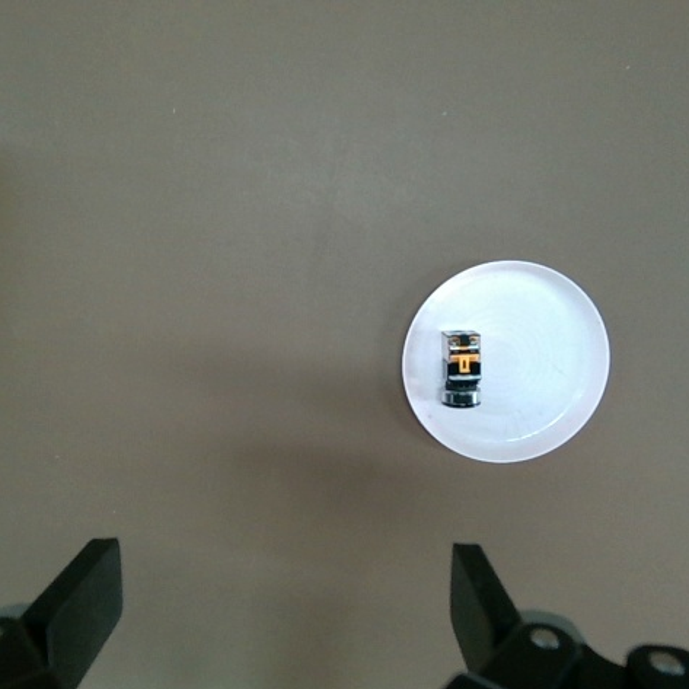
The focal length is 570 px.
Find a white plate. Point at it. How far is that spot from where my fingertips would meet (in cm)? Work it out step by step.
Where the fingertips would meet: pixel (291, 557), depth ≈ 16.4 cm
White plate: pixel (536, 321), depth ≈ 51.5 cm
Ahead = object depth - fingertip depth = 51.5 - 16.4 = 35.1 cm
Right of the fingertips ≈ 20.1 cm
Down from the fingertips ≈ -8.8 cm
Straight-line distance = √(ahead² + right² + down²) = √(35.1² + 20.1² + (-8.8)²) = 41.4 cm
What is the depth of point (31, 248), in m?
0.530
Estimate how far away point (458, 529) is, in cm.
55.4
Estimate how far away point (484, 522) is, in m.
0.551
